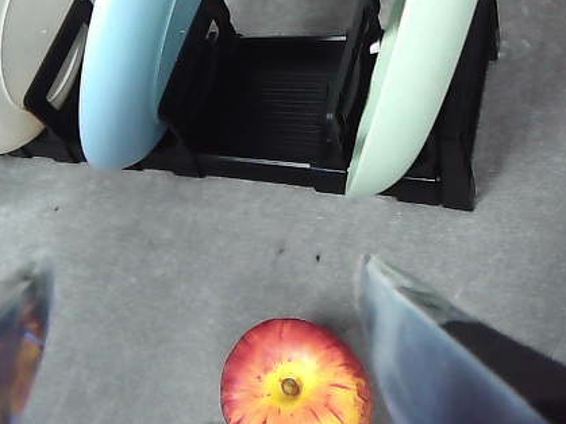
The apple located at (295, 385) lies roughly 168 mm from the fingertips.
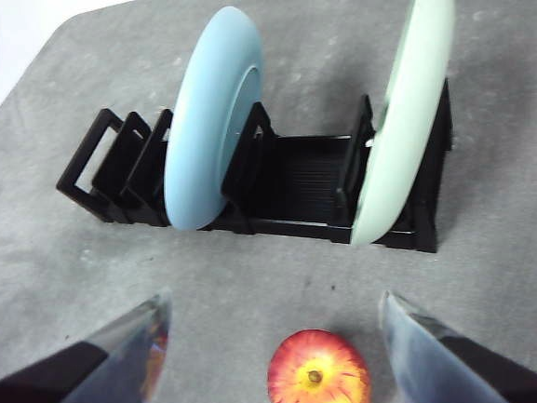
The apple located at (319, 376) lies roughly 165 mm from the fingertips.
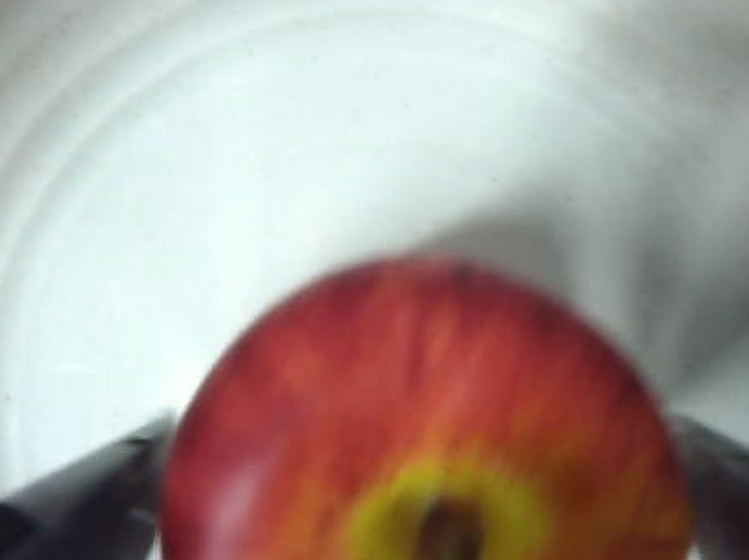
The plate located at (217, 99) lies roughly 72 mm from the fingertips.
